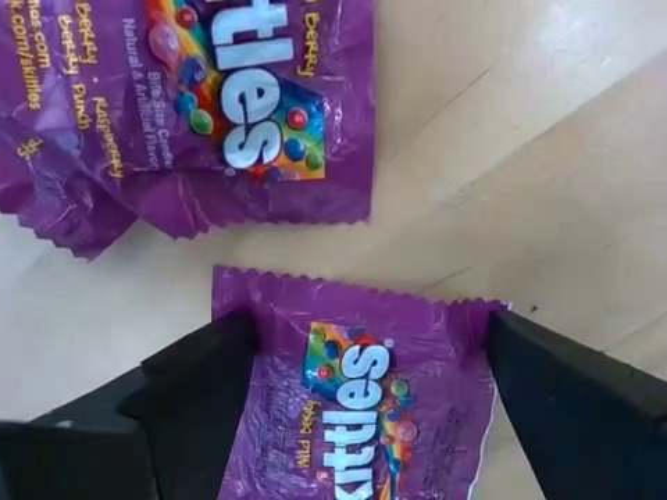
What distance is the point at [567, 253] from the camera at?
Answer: ~3.4 inches.
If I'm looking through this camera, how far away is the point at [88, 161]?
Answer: ~2.8 inches.
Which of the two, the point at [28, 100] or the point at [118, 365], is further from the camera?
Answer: The point at [118, 365].
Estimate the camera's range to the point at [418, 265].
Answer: ~3.5 inches.
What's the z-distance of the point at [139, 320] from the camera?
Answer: ~3.8 inches.
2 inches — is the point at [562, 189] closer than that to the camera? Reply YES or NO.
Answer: NO.
